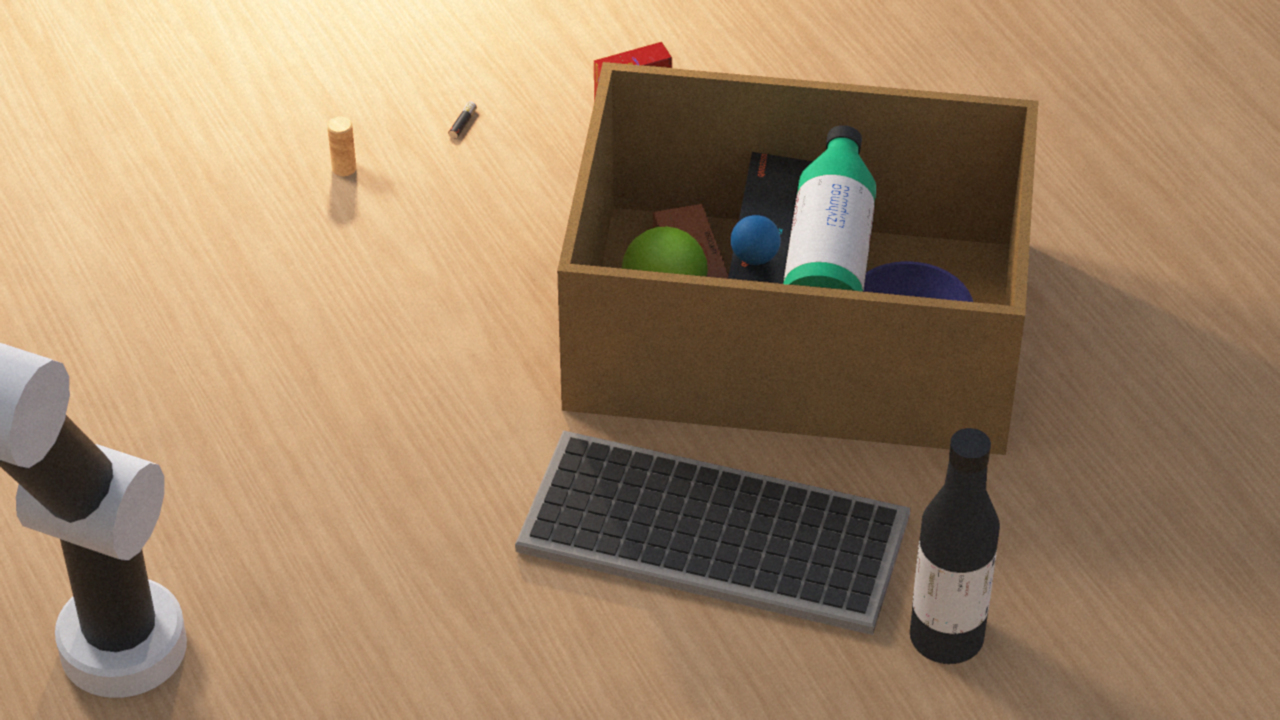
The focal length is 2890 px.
Find the depth of the battery at pixel 462,120.
(a) 2.71 metres
(b) 1.35 metres
(c) 5.44 metres
a
I'd like the distance from the camera to pixel 711,292.
(a) 1.34 metres
(b) 2.35 metres
b
Camera-to-ball at pixel 755,240 range?
(a) 3.97 metres
(b) 10.73 metres
(c) 6.52 metres
(d) 2.41 metres
d
What distance separates pixel 637,163 from the camera?
(a) 1.54 metres
(b) 4.37 metres
(c) 2.60 metres
c
If you measured from the camera, would pixel 819,112 or the bottle at pixel 956,557 be closer?
(a) pixel 819,112
(b) the bottle at pixel 956,557
b
How much distance separates the camera from pixel 536,53?
(a) 2.79 metres
(b) 1.58 metres
(c) 0.89 metres
(d) 0.50 metres
a
